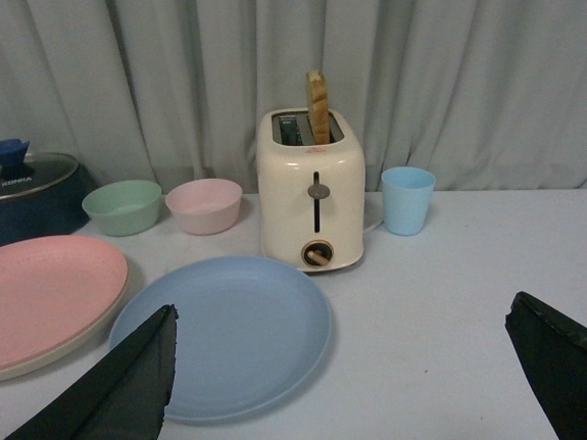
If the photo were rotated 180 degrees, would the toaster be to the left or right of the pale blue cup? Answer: right
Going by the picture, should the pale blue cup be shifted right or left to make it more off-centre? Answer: right
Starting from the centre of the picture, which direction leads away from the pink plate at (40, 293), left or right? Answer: right
